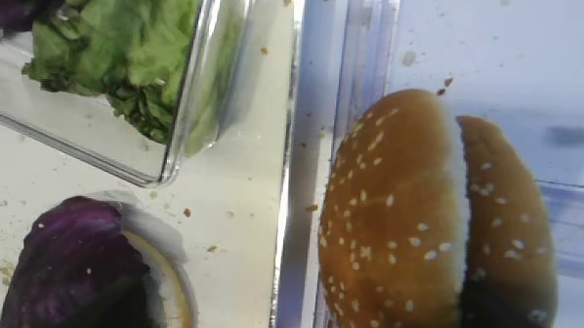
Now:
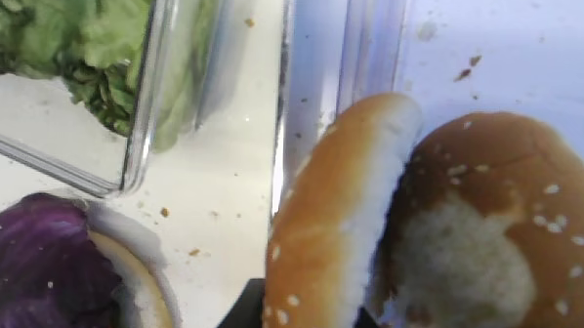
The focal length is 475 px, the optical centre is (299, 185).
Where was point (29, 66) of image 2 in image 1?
[80, 85]
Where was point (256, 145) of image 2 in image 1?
[268, 153]
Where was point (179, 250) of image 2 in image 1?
[198, 247]
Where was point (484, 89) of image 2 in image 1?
[457, 104]
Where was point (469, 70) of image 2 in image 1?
[444, 90]
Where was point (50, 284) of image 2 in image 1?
[89, 270]
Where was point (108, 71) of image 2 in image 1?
[146, 89]
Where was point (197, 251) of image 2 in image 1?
[215, 247]
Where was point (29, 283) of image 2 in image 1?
[70, 270]
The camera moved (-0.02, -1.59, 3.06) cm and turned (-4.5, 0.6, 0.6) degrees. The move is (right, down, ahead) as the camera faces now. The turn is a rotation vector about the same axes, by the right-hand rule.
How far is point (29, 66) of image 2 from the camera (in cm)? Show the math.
Match in image 1: (80, 85)
Lens distortion: small
Without the rotation = (80, 85) rotated by (4.5, -0.6, -0.6) degrees = (68, 47)
Disparity in x = 68 − 29 = 39 px
Pixels from centre = 68 − 299 = -231 px
Depth = (focal length × move right − pixels from centre × move ahead) / disparity = (475 × (-0.02) − (-231) × 3.06) / 39 = (-9.5 − (-706.86)) / 39 = 697.36 / 39 = 17.9 cm
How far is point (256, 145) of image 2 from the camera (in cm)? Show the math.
Match in image 1: (268, 153)
Lens distortion: small
Without the rotation = (268, 153) rotated by (4.5, -0.6, -0.6) degrees = (262, 116)
Disparity in y = 116 − 145 = -29 px
Pixels from centre = 116 − 185 = -69 px
Depth = (focal length × move down − pixels from centre × move ahead) / disparity = (475 × (-1.59) − (-69) × 3.06) / (-29) = (-755.25 − (-211.14)) / (-29) = -544.11 / (-29) = 18.8 cm
